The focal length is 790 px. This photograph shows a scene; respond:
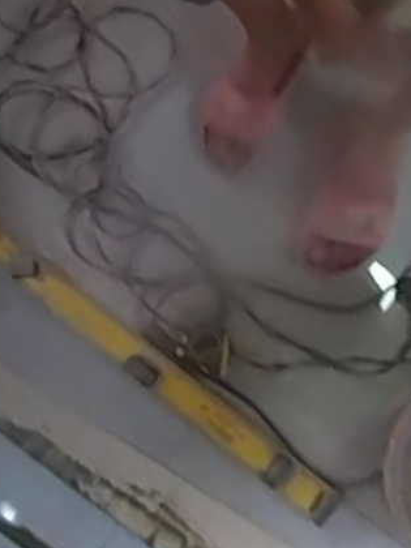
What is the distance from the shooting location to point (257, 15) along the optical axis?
41.56 inches

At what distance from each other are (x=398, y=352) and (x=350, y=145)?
291 millimetres

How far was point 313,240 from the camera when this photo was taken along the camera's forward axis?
109.8cm

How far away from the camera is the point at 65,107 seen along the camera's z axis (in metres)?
1.17

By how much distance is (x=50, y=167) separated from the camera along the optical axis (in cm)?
115.0

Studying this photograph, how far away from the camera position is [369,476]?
107.6 centimetres

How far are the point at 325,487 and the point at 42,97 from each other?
68.8cm

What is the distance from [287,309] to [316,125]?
0.831ft

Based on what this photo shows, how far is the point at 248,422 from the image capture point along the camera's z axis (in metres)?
1.07

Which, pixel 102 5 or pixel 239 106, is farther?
pixel 102 5

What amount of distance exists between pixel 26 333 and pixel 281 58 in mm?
522

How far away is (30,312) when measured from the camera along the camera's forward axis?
1143 mm

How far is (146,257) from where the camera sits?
3.528 feet

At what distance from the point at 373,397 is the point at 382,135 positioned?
1.176 ft

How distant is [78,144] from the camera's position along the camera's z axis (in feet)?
3.80

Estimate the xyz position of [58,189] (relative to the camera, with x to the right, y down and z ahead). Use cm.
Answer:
(-21.3, -12.1, 114.2)

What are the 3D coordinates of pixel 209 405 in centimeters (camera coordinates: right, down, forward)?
(0.5, 17.8, 107.9)

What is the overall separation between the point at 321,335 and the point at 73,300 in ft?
1.13

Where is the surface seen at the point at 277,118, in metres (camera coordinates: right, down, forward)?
(0.097, -0.210, 1.076)

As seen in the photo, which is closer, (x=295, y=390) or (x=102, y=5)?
(x=295, y=390)
